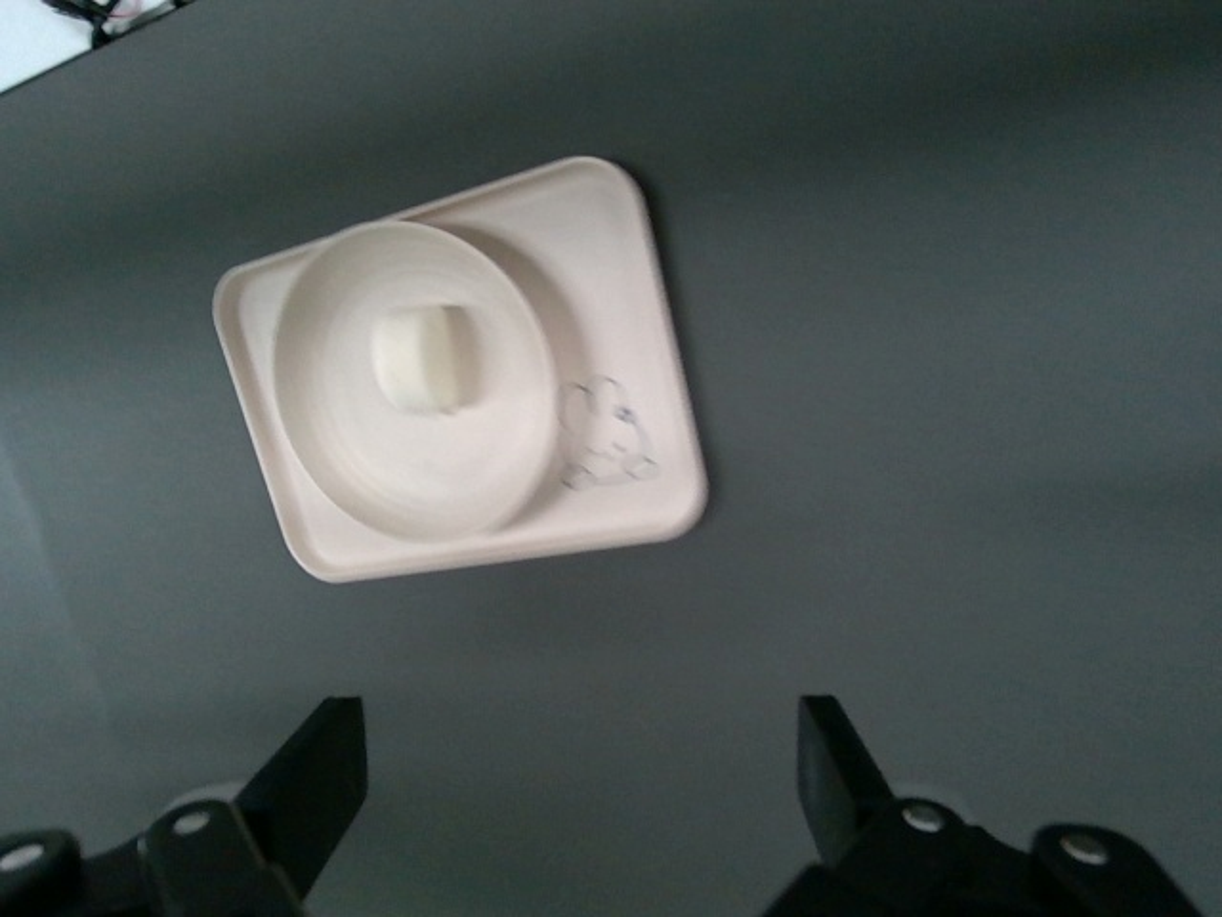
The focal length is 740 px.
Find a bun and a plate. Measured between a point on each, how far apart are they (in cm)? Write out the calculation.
Bun: at (434, 362), depth: about 43.2 cm
Plate: at (327, 409), depth: about 48.1 cm
Difference in the image plane: about 8.6 cm
Depth difference = 48.1 - 43.2 = 4.9 cm
Straight-line distance = sqrt(difference in the image plane^2 + depth difference^2) = sqrt(8.6^2 + 4.9^2) = 9.9 cm
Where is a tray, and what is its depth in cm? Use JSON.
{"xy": [640, 308], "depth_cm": 41.2}
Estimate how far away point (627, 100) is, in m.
0.392
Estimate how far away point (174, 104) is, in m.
0.468
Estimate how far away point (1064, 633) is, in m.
0.394
